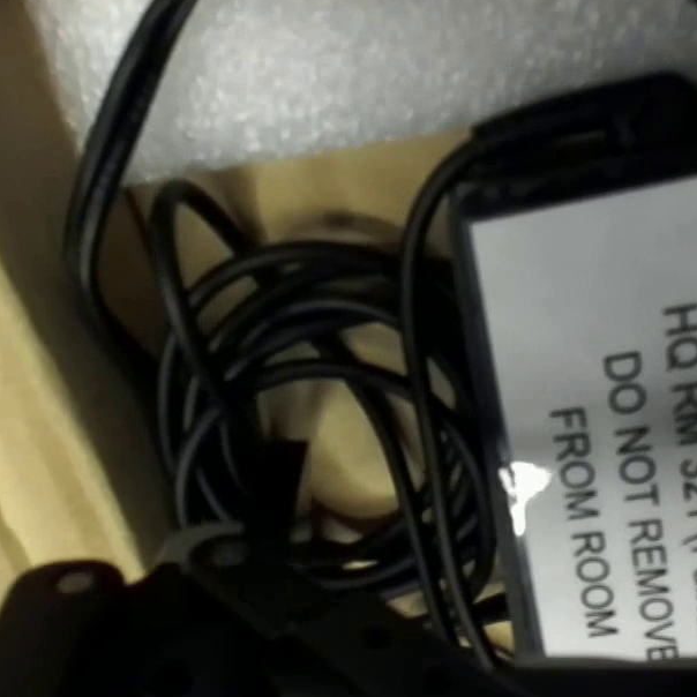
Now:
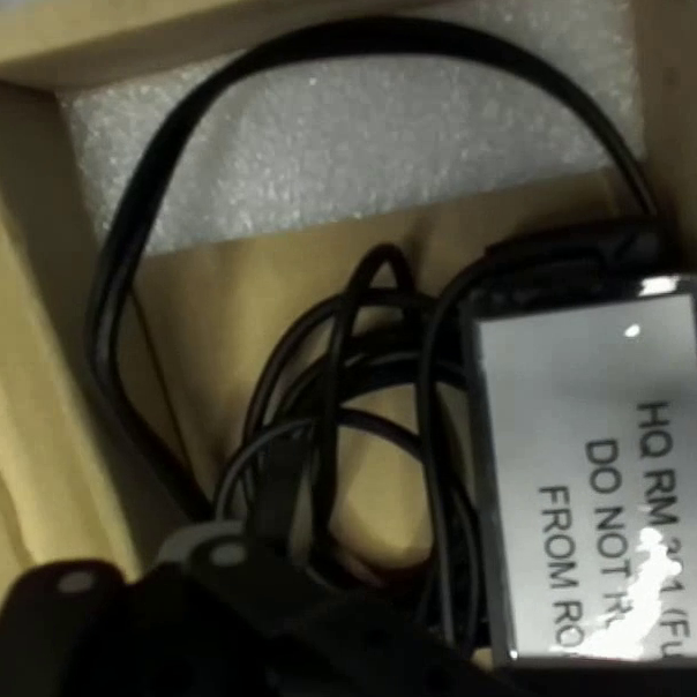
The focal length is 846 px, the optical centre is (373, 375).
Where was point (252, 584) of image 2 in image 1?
on the gripper
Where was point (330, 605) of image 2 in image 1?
on the gripper
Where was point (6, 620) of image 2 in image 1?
on the gripper
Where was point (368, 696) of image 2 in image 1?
on the gripper
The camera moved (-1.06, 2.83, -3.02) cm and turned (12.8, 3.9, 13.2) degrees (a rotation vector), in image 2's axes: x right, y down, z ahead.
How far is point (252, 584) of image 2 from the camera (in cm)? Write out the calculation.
Same point in image 1: it moves with the camera, so can't triangulate
Estimated depth ~ 10.8 cm
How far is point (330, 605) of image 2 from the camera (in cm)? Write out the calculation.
Same point in image 1: it moves with the camera, so can't triangulate
Estimated depth ~ 9.7 cm
